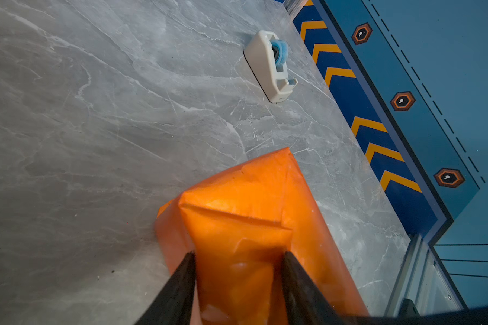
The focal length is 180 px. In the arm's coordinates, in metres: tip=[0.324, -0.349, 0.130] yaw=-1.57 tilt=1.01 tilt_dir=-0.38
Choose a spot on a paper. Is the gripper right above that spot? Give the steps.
Paper: at (239, 202)
Where the gripper would land: (237, 264)
Error right in the image: about -0.008 m
Error up in the image: about 0.026 m
Image right, in the arm's axes = (cos(yaw), sin(yaw)) = (cos(-1.57), sin(-1.57)) = (0.001, -1.000)
Image up, in the arm's axes = (-sin(yaw), cos(yaw)) = (1.000, 0.001)
Move = error right * image right + error up * image up = -0.008 * (0.001, -1.000) + 0.026 * (1.000, 0.001) = (0.026, 0.008) m
New position = tip + move = (0.324, -0.349) + (0.026, 0.008) = (0.350, -0.341) m
Length of the move = sqrt(0.026^2 + 0.008^2) = 0.027 m
Lined up (within 0.02 m)? 0.027 >= 0.02, so no
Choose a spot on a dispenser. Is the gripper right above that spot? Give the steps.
Dispenser: at (268, 65)
Where the gripper would land: (237, 264)
Error right in the image: about 0.112 m
Error up in the image: about 0.290 m
Image right, in the arm's axes = (cos(yaw), sin(yaw)) = (cos(-1.57), sin(-1.57)) = (0.001, -1.000)
Image up, in the arm's axes = (-sin(yaw), cos(yaw)) = (1.000, 0.001)
Move = error right * image right + error up * image up = 0.112 * (0.001, -1.000) + 0.290 * (1.000, 0.001) = (0.290, -0.112) m
New position = tip + move = (0.324, -0.349) + (0.290, -0.112) = (0.614, -0.461) m
Length of the move = sqrt(0.290^2 + (-0.112)^2) = 0.311 m
Lined up (within 0.02 m)? 0.311 >= 0.02, so no
